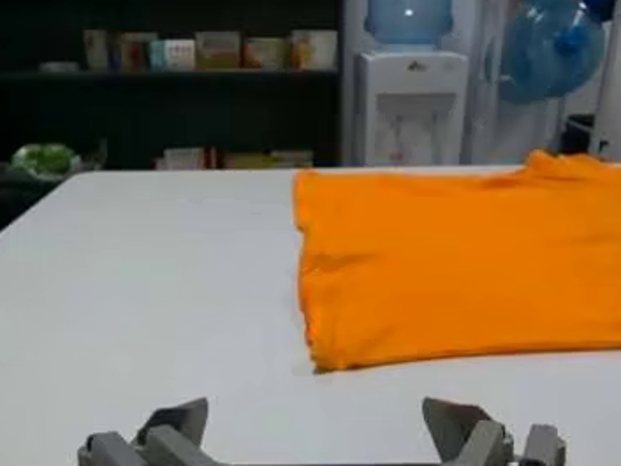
What's the distance from my viewpoint to the point at [616, 134]? Answer in m. Number only.
2.152
Figure out the depth difference between the point at [600, 370] and the closer point at [20, 461]
Answer in m. Number only.
0.076
Tell me the distance from the camera to the point at [254, 106]. Answer in m. Number only.
2.071
I'd like the distance from the camera to the point at [199, 139]. Answer in m. Number only.
2.099
Say the depth of the point at [343, 354]. Answer in m. Number only.
0.365
What's the spatial distance between the point at [254, 106] and the point at [298, 431]? Answer in m. Number only.
1.864
